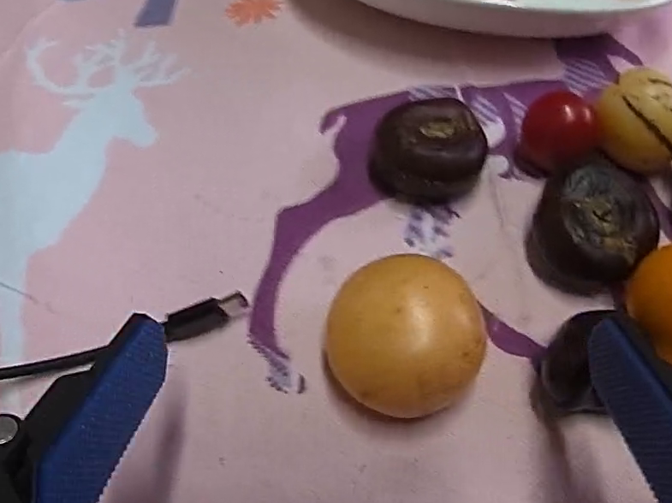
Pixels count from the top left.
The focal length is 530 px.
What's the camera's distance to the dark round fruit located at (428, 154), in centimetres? 17.7 centimetres.
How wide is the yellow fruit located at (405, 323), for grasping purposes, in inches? 1.6 inches.
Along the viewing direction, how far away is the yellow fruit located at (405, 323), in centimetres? 12.2 centimetres.
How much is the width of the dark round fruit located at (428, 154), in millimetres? 41 millimetres.
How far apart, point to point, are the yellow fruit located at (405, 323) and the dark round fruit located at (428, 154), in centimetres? 7.0 centimetres.
